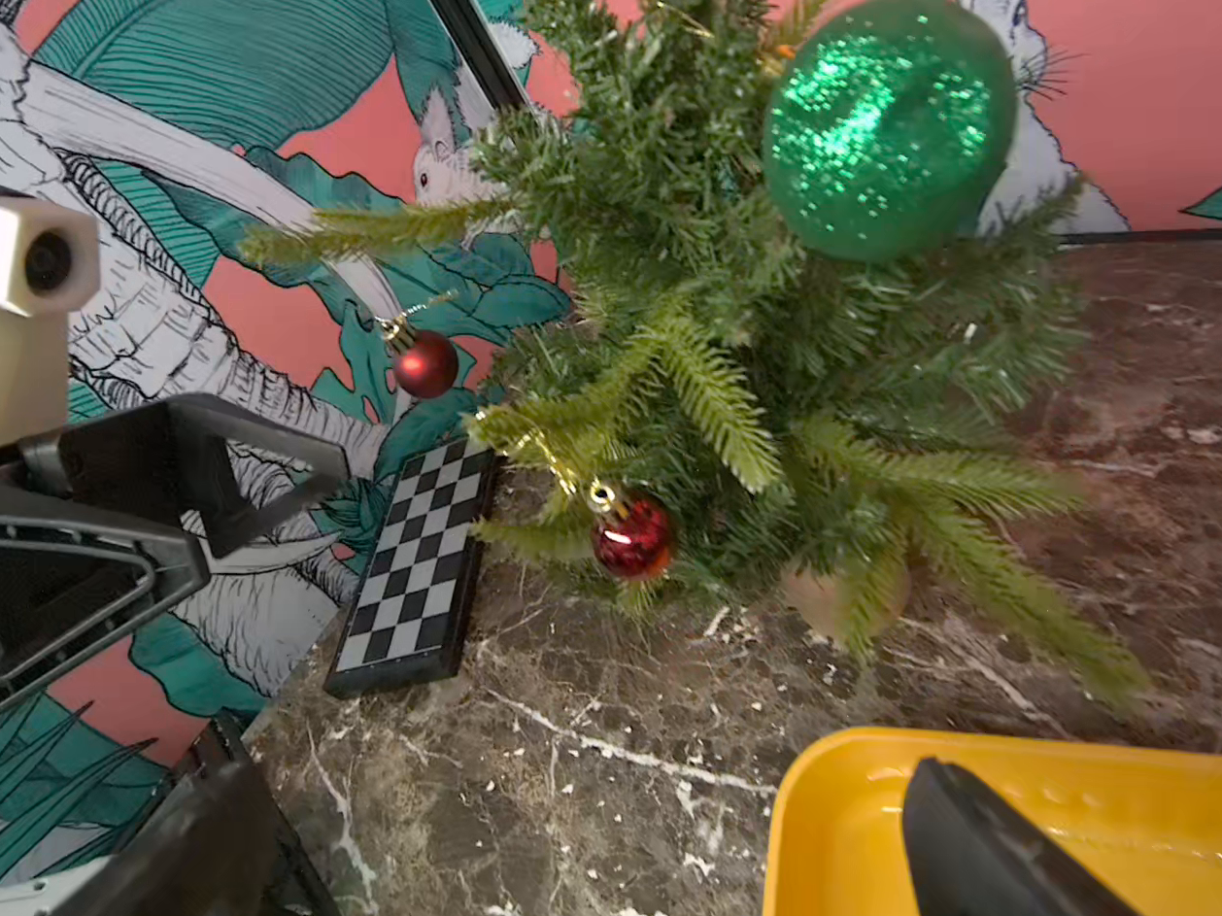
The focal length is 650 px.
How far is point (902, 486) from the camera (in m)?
0.271
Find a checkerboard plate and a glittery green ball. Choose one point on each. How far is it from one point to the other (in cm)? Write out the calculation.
Checkerboard plate: pixel (414, 573), depth ≈ 65.6 cm
Glittery green ball: pixel (890, 124), depth ≈ 14.1 cm
Gap across the image ≈ 30.5 cm
Depth gap = 65.6 - 14.1 = 51.5 cm
Straight-line distance = √(gap across the image² + depth gap²) = √(30.5² + 51.5²) = 59.9 cm
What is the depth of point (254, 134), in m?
0.659
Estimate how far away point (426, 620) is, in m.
0.602
